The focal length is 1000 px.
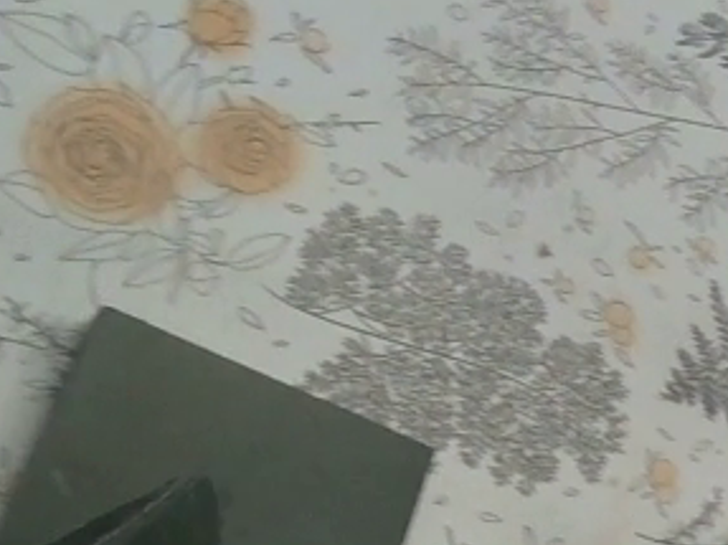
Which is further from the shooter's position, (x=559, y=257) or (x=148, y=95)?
(x=559, y=257)

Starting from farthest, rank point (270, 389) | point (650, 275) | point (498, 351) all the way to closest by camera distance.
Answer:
point (650, 275), point (498, 351), point (270, 389)

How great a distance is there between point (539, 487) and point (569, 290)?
0.070 meters

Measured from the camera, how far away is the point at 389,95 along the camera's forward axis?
0.334 m

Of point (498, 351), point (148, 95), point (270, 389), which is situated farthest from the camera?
point (498, 351)

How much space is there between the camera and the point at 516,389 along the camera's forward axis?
1.083 feet

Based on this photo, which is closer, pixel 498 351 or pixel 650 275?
pixel 498 351

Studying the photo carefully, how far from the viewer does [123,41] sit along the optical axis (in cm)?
30.4

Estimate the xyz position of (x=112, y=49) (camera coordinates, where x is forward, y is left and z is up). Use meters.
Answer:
(0.302, 0.069, 0.062)

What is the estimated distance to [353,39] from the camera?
33.3 centimetres

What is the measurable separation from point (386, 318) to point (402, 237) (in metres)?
0.027

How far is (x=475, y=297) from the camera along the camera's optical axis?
1.085ft

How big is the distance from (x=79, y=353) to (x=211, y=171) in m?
0.066

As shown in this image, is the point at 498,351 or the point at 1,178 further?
the point at 498,351

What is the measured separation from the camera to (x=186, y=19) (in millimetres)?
312

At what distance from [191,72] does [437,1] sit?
0.091 metres

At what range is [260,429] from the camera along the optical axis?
0.268 meters

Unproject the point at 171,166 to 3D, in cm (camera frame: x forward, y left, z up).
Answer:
(30.1, 5.4, 2.9)

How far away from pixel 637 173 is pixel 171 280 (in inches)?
6.98

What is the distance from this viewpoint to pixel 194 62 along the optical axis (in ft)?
1.019

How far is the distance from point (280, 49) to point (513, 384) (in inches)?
5.08

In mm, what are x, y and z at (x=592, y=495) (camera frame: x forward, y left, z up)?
(333, -79, -77)

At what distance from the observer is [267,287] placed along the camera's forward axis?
30.4 centimetres
